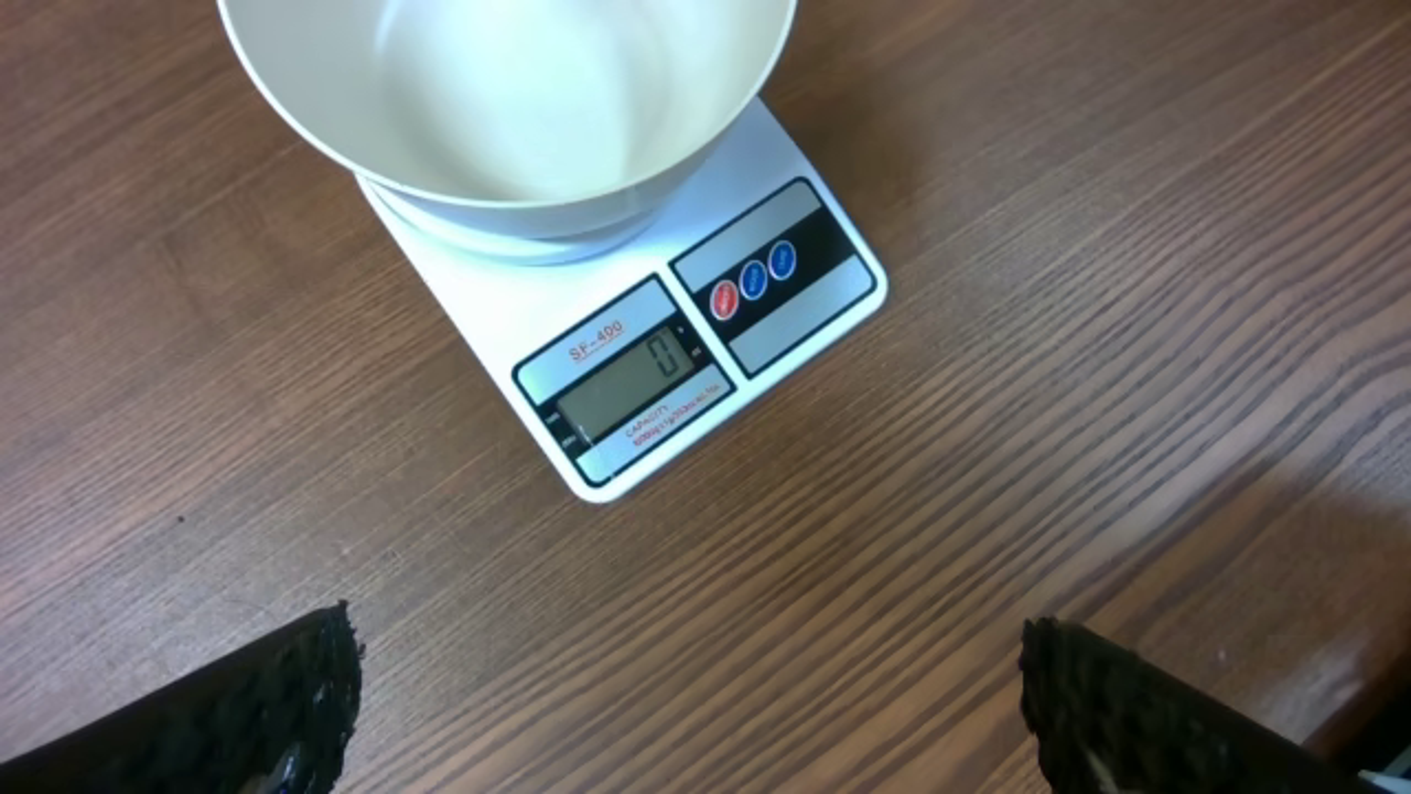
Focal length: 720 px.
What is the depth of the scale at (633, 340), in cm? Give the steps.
Real size ≈ 14.9 cm
Opposite edges: (472, 350), (783, 133)
Size in the image = √((783 − 472)² + (350 − 133)²) = 379 px
Depth = focal length × real size ÷ size in the image = 720 × 14.9 ÷ 379 = 28.3 cm
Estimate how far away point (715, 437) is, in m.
0.29
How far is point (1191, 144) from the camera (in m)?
0.33
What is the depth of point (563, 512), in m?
0.28
